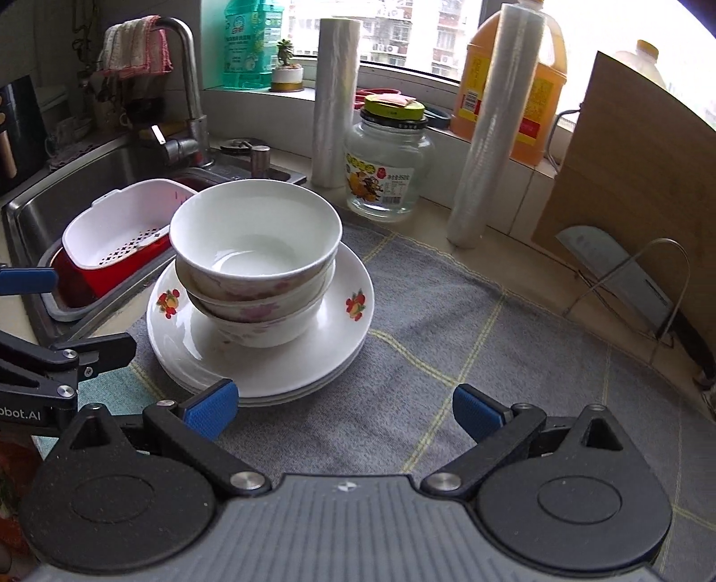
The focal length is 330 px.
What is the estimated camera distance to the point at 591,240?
28.3 cm

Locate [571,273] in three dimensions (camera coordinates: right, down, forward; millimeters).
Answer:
(317, -47, 390)

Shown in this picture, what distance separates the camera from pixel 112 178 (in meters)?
0.67

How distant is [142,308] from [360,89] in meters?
0.47

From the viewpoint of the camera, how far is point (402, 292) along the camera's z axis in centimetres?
32.9

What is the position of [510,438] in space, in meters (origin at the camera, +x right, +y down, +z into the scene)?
(0.041, 0.032, 0.071)

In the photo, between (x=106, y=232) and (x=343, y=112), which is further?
(x=106, y=232)

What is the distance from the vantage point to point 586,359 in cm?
28.7

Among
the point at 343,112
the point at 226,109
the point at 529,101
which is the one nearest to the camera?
the point at 529,101

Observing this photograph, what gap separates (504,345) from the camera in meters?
0.29

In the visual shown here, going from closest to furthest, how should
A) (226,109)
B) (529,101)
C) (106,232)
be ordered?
(529,101) → (106,232) → (226,109)

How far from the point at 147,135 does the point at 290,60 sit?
1.244ft

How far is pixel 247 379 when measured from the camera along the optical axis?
0.22m

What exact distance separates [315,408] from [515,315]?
0.23 metres

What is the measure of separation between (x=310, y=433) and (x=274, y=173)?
1.331 feet

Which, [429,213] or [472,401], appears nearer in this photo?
[472,401]

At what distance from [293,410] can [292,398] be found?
0.105 feet

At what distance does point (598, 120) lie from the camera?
23.6cm

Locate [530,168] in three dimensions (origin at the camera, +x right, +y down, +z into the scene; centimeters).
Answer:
(23.9, -18.0, 35.8)

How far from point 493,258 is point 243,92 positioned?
1.775 feet

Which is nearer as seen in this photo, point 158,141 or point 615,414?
point 615,414

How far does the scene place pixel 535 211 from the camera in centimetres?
38.6

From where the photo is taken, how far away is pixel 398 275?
34.9 cm
